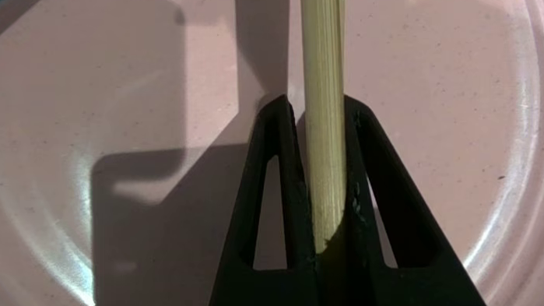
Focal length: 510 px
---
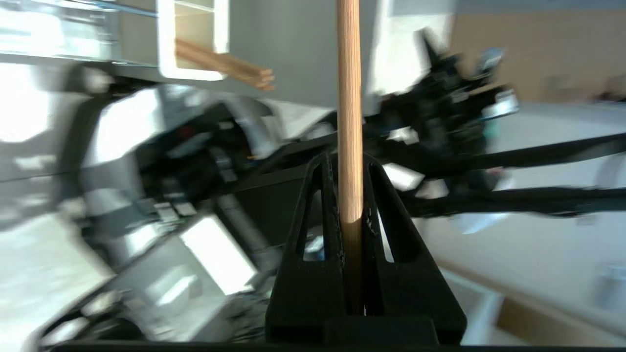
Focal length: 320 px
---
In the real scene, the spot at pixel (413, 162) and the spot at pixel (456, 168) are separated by 5.6 cm, point to point.
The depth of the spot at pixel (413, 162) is 42.5 cm.
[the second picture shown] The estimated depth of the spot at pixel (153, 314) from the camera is 44.6 cm.
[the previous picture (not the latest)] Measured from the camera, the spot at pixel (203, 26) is 13.1 cm away.
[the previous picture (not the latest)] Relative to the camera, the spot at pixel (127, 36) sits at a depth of 12.6 cm.
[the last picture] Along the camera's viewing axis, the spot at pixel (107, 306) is 41.8 cm out.
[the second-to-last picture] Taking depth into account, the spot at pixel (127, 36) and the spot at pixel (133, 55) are 0.5 cm apart.
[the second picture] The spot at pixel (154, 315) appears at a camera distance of 44.7 cm.
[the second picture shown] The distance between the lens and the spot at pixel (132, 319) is 43.0 cm.
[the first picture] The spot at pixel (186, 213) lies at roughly 13.1 cm from the camera.
